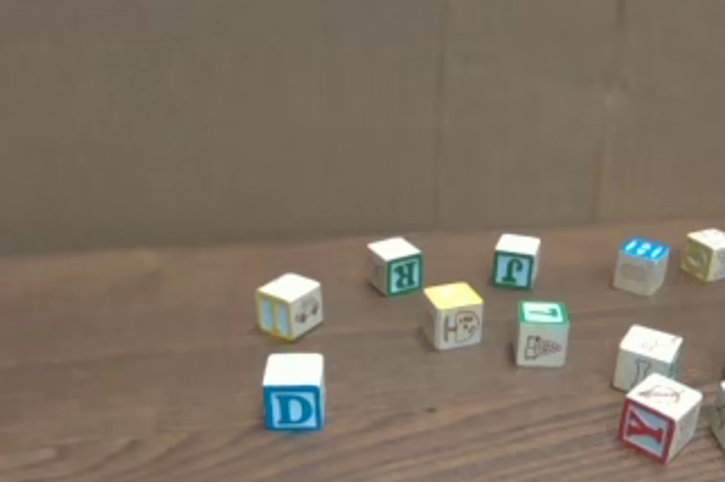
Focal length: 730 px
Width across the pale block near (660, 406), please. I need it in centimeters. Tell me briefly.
Edge to edge, the pale block near (660, 406) spans 3.6 centimeters.
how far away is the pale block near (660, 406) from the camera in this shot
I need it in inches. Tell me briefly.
Measured from the camera, the pale block near (660, 406) is 14.5 inches away.
